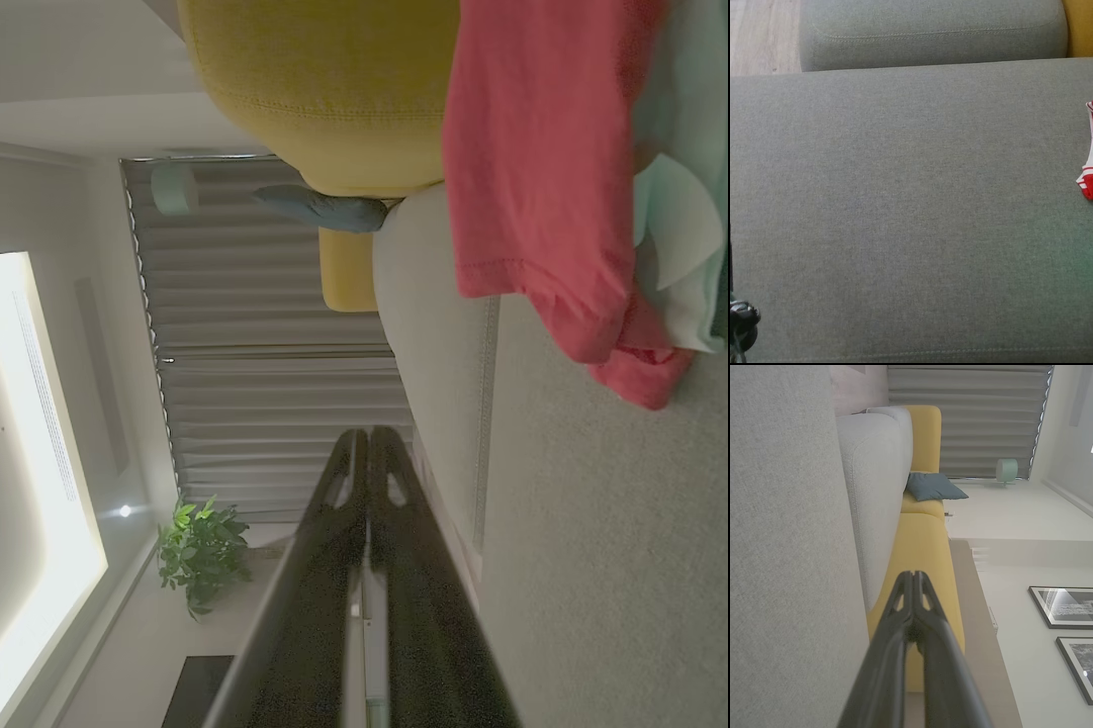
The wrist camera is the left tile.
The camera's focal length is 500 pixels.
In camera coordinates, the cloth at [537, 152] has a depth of 18.3 centimetres.
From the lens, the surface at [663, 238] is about 15.1 centimetres away.
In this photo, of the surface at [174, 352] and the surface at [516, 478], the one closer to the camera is the surface at [516, 478].
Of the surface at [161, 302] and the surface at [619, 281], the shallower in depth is the surface at [619, 281].
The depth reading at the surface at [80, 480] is 299.1 centimetres.
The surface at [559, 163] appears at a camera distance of 16.5 centimetres.
